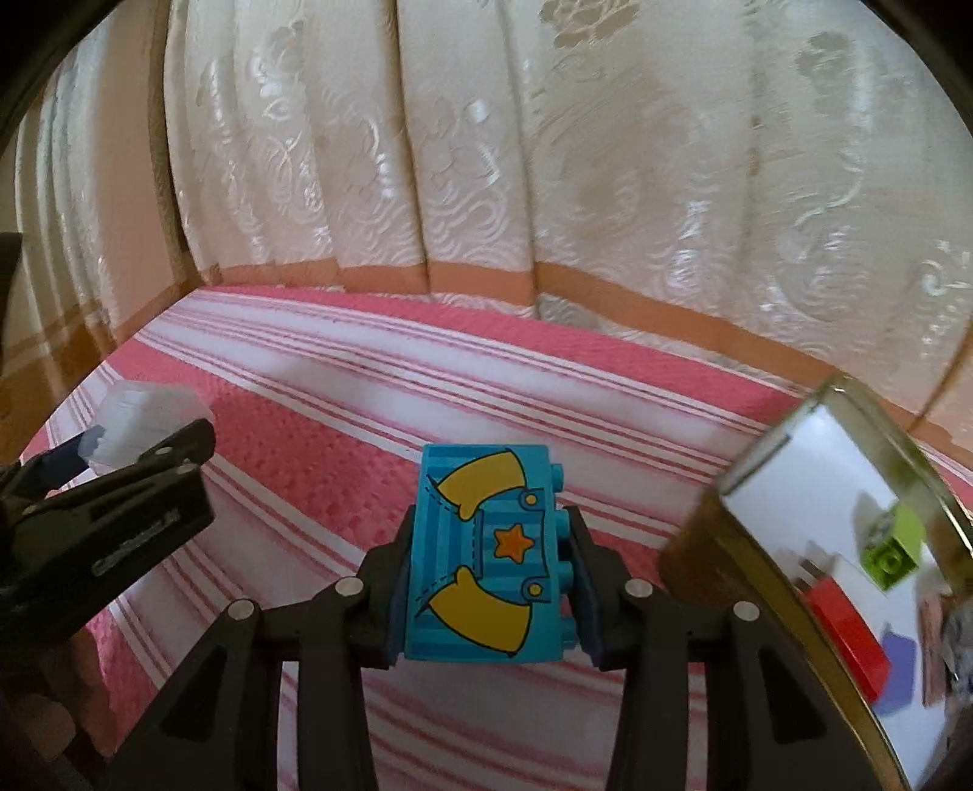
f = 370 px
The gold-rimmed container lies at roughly 11.4 cm from the camera.
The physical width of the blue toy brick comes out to 3.8 cm.
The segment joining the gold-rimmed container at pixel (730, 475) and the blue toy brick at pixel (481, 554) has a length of 9.3 cm.
